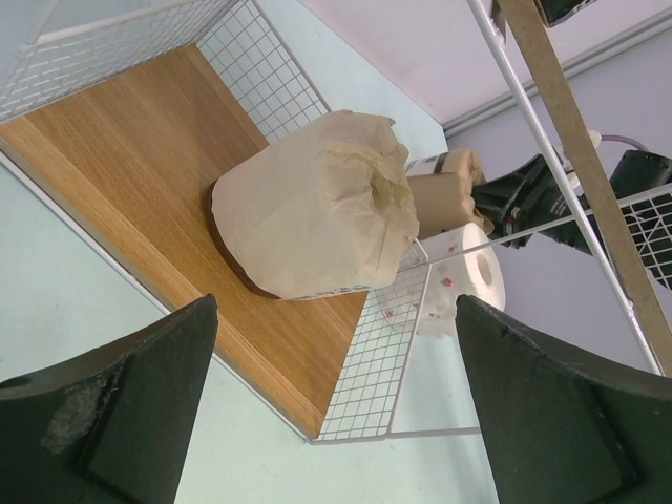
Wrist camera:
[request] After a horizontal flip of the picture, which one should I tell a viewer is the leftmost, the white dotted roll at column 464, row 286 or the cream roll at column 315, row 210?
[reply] the white dotted roll
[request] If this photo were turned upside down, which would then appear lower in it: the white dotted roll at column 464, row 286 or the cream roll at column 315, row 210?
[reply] the cream roll
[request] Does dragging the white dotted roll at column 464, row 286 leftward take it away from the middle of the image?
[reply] no
